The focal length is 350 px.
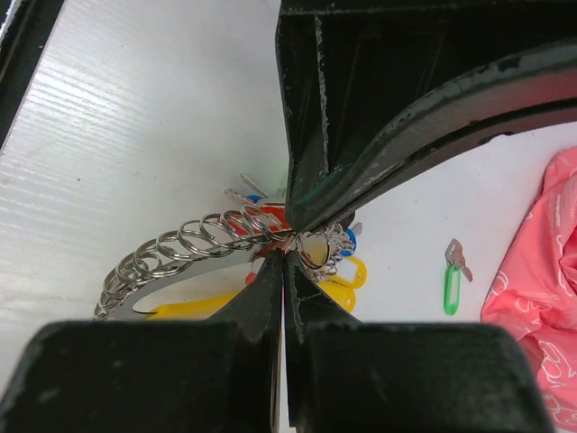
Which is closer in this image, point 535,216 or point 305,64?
point 305,64

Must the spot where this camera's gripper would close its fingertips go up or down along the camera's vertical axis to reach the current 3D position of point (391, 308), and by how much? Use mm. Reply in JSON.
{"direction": "down", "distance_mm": 59}

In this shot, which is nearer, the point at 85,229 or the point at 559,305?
the point at 85,229

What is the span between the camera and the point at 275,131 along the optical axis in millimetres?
236

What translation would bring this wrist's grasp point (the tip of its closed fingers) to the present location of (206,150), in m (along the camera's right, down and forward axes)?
(-0.047, -0.057, 0.062)

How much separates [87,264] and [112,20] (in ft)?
0.424

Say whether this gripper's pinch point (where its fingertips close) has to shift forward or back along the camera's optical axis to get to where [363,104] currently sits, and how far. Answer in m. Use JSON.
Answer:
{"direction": "back", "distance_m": 0.050}

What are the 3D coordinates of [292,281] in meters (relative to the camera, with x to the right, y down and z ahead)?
(0.001, 0.019, 0.105)

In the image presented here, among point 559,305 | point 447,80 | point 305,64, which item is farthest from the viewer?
point 559,305

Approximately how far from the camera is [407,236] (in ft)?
0.997

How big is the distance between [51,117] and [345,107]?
14.9cm

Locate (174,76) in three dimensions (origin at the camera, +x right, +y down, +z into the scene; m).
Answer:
(-0.066, -0.081, 0.201)

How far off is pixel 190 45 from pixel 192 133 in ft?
0.170

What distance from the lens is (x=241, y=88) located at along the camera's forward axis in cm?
22.3

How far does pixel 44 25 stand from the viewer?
6.68 inches

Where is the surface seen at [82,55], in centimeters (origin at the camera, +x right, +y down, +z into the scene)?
(-10.5, -8.3, 17.8)

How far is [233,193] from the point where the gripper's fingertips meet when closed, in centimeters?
8.3

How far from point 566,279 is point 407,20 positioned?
16.48 inches

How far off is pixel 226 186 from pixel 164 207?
40 mm

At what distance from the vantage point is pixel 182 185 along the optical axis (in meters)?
0.204

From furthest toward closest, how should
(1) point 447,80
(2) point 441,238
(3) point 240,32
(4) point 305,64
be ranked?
1. (2) point 441,238
2. (3) point 240,32
3. (4) point 305,64
4. (1) point 447,80

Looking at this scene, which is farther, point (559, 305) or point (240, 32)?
point (559, 305)

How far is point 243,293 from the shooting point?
3.81 inches

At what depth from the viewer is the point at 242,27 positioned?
22.3cm

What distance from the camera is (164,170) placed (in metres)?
0.199

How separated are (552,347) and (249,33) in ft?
1.244

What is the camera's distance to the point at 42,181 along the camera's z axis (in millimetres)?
169
